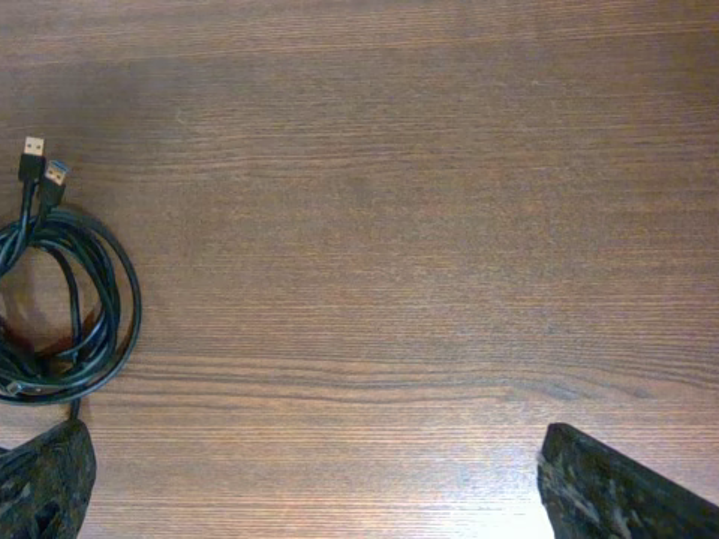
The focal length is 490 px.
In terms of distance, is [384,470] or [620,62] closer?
[384,470]

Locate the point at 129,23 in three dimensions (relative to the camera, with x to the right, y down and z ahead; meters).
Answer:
(-0.191, -0.205, 0.385)

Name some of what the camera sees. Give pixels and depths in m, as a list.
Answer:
- coil (51, 306): 0.348 m

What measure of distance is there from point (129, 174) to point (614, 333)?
15.04 inches

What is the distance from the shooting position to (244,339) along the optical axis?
1.152 ft

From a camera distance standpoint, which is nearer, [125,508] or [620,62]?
[125,508]

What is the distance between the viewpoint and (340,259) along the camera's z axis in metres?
0.363

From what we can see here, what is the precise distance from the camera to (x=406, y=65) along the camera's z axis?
38.9cm

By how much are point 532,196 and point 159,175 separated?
0.286 meters

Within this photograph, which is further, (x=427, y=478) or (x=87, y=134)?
(x=87, y=134)

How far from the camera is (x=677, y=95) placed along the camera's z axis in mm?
394

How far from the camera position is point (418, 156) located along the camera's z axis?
1.240 feet

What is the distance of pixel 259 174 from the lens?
37.0cm

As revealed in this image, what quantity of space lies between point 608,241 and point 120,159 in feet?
1.238

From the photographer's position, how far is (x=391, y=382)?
351 mm

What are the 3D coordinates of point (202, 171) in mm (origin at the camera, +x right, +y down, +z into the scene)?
(-122, -76, 369)

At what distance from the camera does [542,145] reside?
1.257 ft

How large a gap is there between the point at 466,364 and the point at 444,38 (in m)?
0.256
